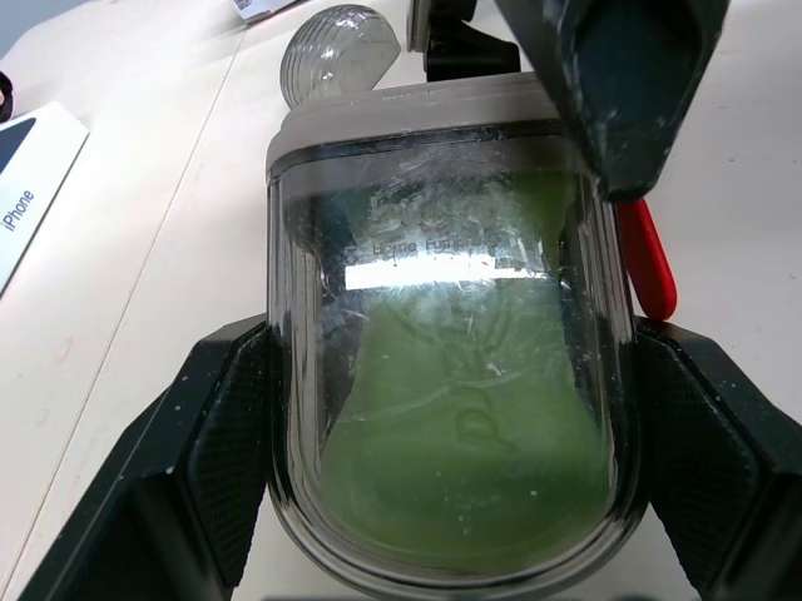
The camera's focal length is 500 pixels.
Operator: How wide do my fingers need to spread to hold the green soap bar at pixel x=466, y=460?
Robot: 3.9 cm
